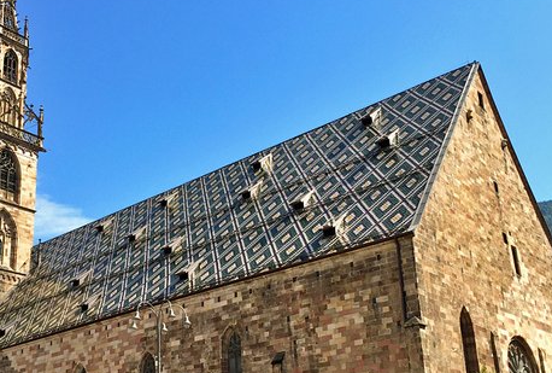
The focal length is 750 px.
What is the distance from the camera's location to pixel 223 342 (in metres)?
27.7

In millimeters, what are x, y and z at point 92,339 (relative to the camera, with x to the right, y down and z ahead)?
(-8268, 6886, 33179)

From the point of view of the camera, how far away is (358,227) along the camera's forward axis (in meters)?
25.9

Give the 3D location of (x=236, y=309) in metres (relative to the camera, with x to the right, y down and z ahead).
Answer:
(-1.45, 4.56, 27.62)

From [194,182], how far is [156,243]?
14.9 ft

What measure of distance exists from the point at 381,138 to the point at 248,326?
9.36 metres

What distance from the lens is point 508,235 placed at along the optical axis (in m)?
29.6

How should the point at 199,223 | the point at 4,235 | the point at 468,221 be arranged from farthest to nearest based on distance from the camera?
1. the point at 4,235
2. the point at 199,223
3. the point at 468,221

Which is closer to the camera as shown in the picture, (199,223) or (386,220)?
(386,220)

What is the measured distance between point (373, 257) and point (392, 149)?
6.42 m

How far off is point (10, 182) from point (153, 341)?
901 inches

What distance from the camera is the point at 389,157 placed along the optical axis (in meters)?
29.0

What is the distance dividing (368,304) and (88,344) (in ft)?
49.9

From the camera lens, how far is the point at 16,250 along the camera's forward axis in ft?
154

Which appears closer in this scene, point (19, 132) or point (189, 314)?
point (189, 314)

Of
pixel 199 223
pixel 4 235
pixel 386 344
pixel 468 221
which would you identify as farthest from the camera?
pixel 4 235

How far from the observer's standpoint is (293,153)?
3470 centimetres

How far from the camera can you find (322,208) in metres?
28.8

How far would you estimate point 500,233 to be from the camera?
2924 centimetres

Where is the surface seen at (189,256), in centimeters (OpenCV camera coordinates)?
(-379, 308, 3276)

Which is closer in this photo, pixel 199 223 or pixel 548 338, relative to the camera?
pixel 548 338

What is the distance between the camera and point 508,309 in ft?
90.0

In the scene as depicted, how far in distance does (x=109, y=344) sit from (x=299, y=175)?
11.1 metres
